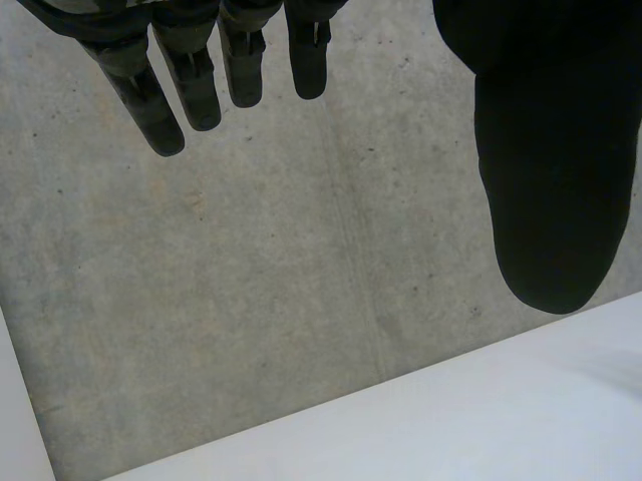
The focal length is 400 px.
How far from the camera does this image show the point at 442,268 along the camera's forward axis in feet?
2.493

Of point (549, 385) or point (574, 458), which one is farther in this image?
point (549, 385)

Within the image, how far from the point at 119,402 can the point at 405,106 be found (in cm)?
72.0

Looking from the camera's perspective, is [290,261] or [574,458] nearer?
[574,458]

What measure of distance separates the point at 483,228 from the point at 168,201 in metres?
0.588

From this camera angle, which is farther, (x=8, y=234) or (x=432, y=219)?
(x=432, y=219)

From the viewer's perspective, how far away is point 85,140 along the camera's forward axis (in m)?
0.620

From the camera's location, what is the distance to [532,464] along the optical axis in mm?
445

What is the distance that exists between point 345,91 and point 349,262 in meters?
0.309

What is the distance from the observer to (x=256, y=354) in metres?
0.690

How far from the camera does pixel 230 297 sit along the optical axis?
0.677 metres

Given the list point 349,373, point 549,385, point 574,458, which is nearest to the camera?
point 574,458

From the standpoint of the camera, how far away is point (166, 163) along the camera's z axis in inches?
25.53

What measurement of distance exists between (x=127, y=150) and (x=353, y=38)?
1.441ft

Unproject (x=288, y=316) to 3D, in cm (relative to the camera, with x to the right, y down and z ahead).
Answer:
(-6.0, 12.9, 70.0)

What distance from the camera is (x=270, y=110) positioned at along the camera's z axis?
682mm

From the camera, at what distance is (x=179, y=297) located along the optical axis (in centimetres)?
66.0

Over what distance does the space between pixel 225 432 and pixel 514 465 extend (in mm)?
459

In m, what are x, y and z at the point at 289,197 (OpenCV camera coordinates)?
(-0.057, -0.081, 0.694)

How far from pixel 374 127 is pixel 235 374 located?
50.7 cm

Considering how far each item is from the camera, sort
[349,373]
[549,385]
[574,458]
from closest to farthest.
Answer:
1. [574,458]
2. [549,385]
3. [349,373]

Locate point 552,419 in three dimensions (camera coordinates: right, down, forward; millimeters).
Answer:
(302, 230, 511)

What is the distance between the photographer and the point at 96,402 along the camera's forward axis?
63.8 centimetres
